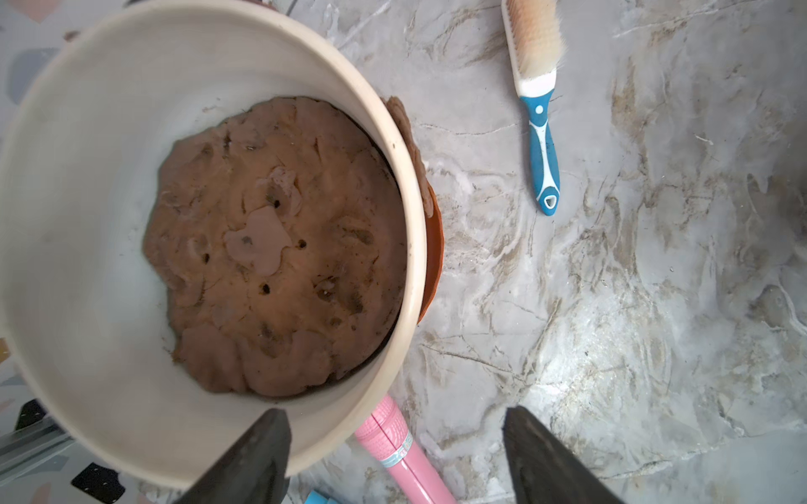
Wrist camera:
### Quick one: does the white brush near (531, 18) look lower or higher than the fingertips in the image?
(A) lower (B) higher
B

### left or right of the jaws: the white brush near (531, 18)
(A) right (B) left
A

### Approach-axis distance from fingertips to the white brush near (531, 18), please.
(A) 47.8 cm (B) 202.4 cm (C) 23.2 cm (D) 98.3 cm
C

